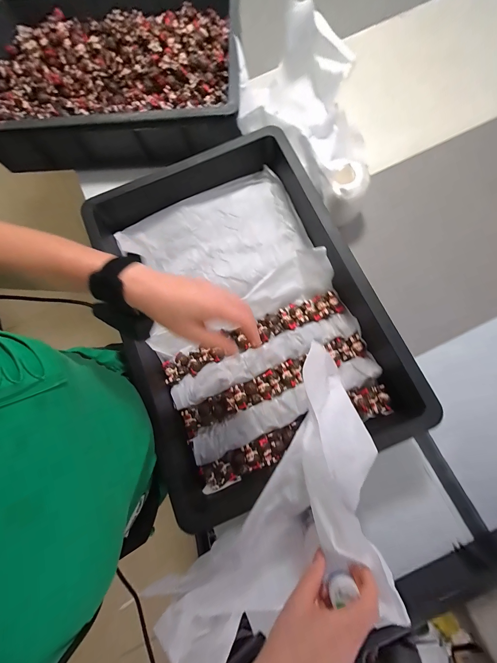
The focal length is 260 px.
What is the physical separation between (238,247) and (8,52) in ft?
2.354

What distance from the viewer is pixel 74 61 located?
2.036 ft

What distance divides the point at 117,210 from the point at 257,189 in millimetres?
287

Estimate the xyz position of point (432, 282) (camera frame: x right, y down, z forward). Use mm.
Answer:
(398, -106, 565)

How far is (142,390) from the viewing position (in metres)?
0.477

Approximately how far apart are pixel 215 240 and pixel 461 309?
0.511 m

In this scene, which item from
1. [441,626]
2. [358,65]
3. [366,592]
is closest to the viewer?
[366,592]

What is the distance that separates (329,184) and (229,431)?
1.541 ft

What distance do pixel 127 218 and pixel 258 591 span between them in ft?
2.272

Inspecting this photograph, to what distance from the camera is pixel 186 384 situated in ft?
1.585

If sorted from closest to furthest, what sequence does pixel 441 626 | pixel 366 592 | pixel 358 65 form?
pixel 366 592
pixel 441 626
pixel 358 65

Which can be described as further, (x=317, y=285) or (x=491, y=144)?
(x=491, y=144)

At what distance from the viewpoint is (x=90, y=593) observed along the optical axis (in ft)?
0.695

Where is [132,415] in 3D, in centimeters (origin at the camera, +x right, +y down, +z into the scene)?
(-14.3, 10.3, 32.1)

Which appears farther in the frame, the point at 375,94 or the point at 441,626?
the point at 375,94

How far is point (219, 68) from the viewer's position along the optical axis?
1.936ft

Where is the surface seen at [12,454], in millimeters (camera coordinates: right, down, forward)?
(-163, 85, 180)

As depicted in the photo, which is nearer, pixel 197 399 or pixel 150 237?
pixel 197 399

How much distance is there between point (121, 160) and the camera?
634 mm

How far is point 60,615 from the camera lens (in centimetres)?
18.8

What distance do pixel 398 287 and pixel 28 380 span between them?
0.664m

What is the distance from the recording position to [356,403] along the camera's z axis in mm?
454

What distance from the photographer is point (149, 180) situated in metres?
0.491
